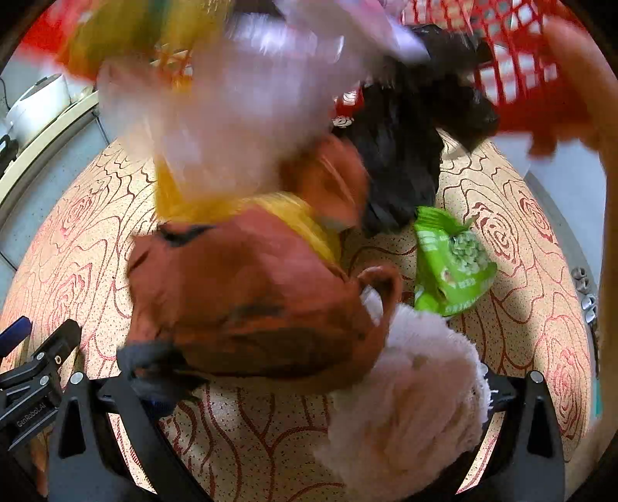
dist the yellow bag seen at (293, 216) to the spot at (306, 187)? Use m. 0.015 metres
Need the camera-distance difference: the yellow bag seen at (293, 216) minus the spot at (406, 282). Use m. -0.038 metres
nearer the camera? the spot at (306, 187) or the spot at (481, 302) The spot at (306, 187)
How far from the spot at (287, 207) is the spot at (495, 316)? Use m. 0.139 metres
